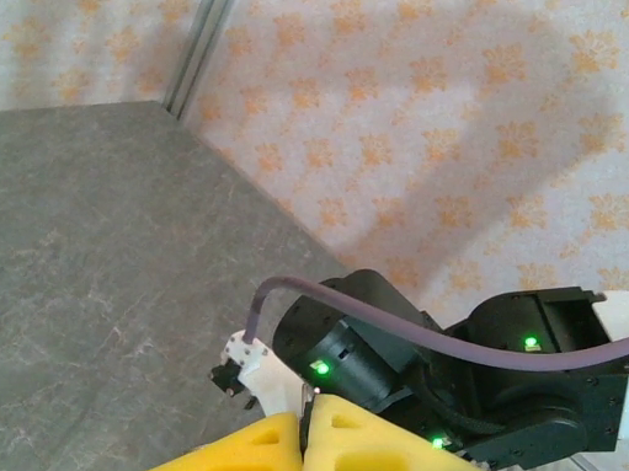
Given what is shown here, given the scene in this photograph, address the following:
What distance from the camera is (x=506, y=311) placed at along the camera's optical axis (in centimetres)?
26.5

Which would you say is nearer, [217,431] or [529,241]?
[217,431]

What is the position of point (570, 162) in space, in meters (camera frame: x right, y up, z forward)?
(0.312, 0.089, 0.601)

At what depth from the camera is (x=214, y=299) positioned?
0.547 meters

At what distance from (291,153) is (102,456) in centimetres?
53.4

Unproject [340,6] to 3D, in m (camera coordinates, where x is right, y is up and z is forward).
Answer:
(0.036, 0.319, 0.681)

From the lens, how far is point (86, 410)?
38.0 centimetres

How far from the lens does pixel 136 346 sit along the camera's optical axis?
0.449m

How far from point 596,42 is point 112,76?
0.635m

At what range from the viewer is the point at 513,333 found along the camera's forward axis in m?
0.251

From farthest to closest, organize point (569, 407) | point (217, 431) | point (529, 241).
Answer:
point (529, 241), point (217, 431), point (569, 407)

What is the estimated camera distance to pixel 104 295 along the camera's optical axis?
47.2cm

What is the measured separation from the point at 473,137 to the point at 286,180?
0.302 metres

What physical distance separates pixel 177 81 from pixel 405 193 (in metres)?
0.427

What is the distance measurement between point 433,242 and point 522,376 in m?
0.486

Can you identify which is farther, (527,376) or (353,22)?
(353,22)

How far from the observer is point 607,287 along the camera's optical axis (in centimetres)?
61.8

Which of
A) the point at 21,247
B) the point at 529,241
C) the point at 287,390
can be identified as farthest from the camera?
the point at 529,241

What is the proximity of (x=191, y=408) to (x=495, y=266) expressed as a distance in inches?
17.84

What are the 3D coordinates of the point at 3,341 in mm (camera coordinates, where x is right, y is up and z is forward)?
(-258, -88, 387)

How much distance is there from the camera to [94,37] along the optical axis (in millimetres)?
640

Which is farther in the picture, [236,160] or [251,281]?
[236,160]

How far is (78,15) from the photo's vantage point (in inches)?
23.56
